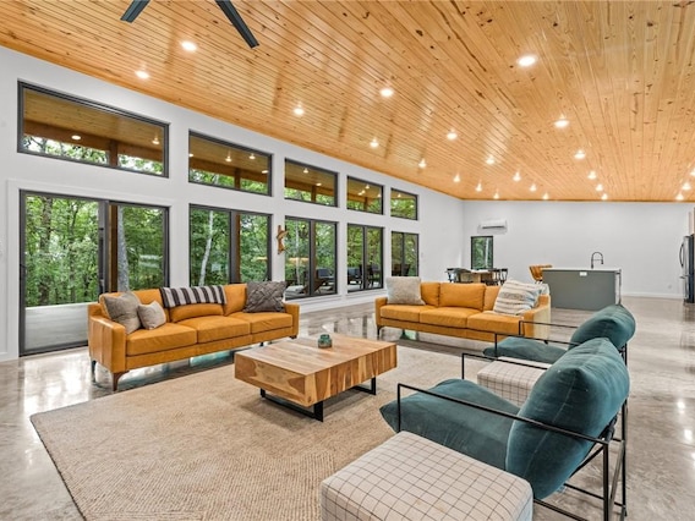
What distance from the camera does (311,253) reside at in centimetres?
838

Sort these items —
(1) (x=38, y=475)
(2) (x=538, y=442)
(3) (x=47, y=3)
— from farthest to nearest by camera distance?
(3) (x=47, y=3)
(1) (x=38, y=475)
(2) (x=538, y=442)

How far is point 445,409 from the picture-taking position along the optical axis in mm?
1909

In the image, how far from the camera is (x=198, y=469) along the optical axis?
2.13 m

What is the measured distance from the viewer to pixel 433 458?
145 cm

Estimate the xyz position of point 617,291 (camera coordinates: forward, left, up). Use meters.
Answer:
(8.90, -6.21, -0.72)

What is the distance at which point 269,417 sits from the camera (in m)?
2.84

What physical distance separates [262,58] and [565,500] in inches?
183

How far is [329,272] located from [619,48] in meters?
6.41

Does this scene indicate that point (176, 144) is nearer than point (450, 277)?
Yes

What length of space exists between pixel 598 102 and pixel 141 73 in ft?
19.5

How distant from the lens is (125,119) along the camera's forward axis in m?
5.32

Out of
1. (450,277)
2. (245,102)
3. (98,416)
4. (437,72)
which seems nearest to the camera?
(98,416)

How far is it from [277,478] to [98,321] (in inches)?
106

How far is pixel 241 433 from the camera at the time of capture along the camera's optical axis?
8.45 feet

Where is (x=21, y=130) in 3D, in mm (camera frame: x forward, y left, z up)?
(4369, 3994, 1595)

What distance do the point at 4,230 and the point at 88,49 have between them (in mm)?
2330

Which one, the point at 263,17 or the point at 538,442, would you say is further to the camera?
the point at 263,17

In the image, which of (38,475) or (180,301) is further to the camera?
(180,301)

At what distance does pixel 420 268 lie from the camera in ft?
38.9

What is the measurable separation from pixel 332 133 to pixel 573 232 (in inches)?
396

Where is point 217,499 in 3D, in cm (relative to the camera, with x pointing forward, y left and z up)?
(187, 67, -122)

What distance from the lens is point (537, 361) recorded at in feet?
9.67
